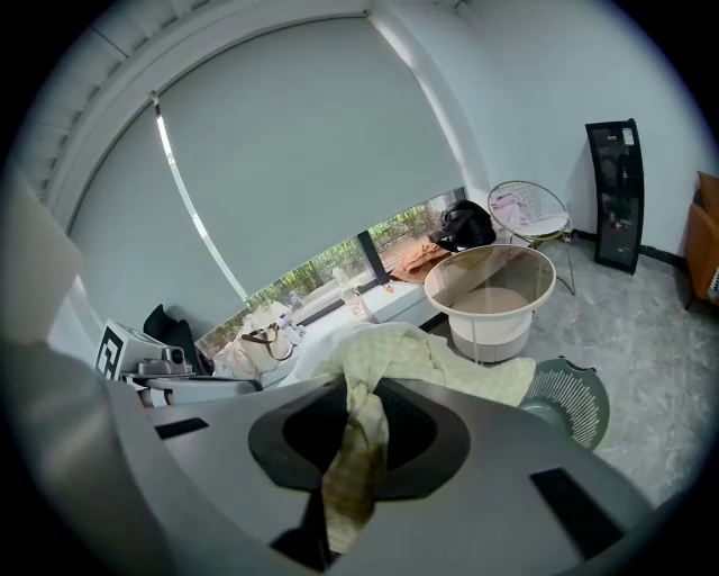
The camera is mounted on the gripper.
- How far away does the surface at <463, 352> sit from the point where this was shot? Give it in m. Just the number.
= 0.816
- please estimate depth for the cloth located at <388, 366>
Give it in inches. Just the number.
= 3.5
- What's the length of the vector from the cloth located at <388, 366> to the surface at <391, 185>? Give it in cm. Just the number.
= 113.4
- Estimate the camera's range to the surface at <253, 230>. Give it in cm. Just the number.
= 85.3
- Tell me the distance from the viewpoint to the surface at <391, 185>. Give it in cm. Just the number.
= 96.4
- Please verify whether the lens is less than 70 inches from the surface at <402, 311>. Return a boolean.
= true
